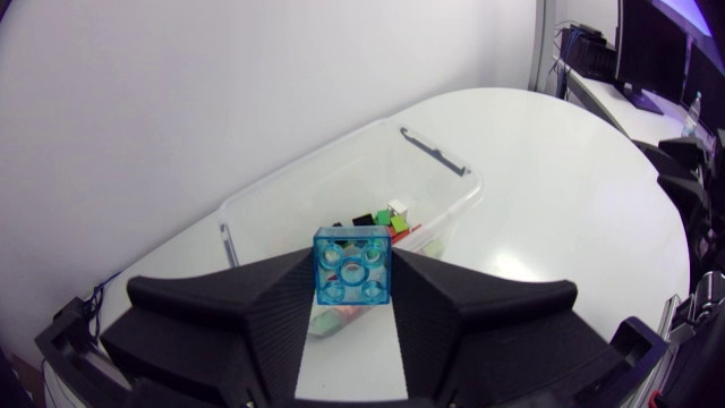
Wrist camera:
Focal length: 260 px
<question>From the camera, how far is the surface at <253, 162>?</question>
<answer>572 mm</answer>
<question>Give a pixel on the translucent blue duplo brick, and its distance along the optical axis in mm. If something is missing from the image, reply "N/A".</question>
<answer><354, 264>, 101 mm</answer>
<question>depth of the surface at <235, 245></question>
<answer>277 mm</answer>
